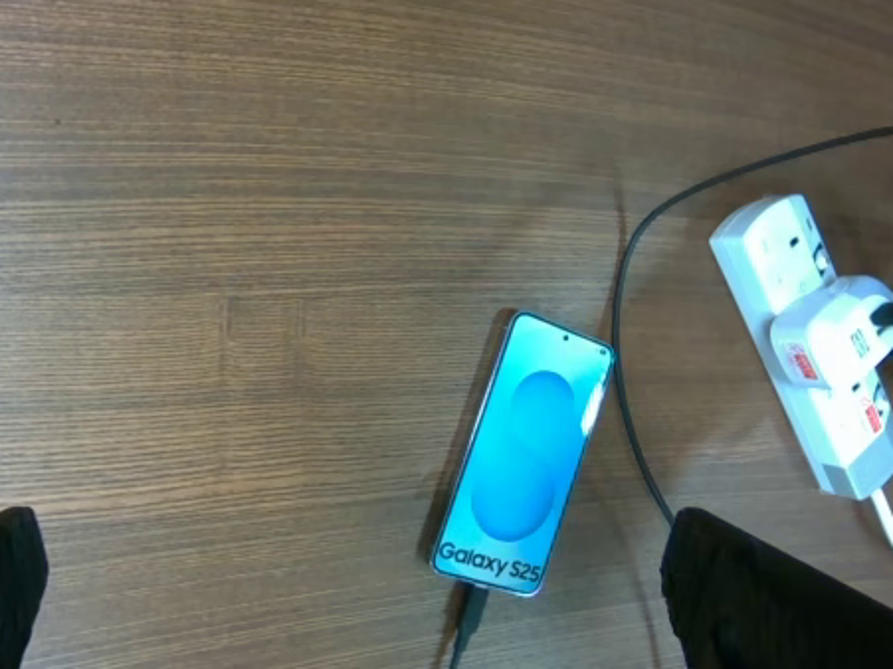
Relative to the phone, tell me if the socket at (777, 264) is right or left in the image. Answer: Right
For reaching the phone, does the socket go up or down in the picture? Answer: Down
